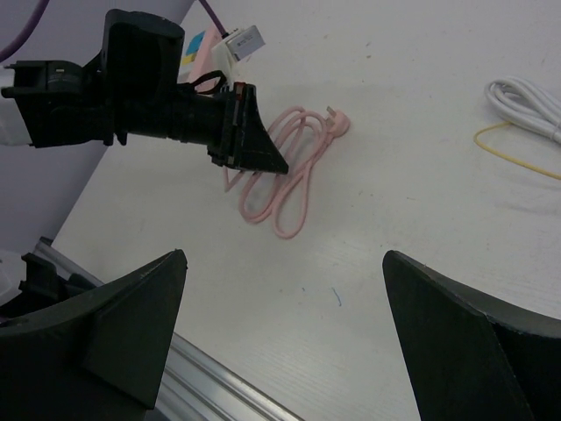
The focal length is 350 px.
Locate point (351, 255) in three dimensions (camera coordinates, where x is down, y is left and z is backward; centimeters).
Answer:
(4.7, -7.6, -41.2)

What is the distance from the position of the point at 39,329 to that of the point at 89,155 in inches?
34.15

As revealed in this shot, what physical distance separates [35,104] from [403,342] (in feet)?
1.16

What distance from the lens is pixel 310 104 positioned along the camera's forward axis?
540mm

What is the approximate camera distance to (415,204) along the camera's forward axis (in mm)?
399

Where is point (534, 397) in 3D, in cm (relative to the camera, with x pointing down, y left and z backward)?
(3.3, -4.5, -6.2)

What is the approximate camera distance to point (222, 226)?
1.731 ft

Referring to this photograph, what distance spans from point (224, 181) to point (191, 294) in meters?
0.18

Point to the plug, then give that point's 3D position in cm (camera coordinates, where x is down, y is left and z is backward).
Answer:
(338, 124), at (-13.0, -7.2, -48.7)

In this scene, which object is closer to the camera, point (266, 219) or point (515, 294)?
point (515, 294)

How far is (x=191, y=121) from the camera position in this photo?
0.37 metres

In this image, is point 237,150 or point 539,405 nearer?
point 539,405

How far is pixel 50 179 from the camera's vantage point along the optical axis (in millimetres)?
751

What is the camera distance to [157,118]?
1.185ft

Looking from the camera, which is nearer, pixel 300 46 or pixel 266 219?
pixel 266 219

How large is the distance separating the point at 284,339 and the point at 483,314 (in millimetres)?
359

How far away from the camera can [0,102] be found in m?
0.29

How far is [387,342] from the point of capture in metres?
0.36
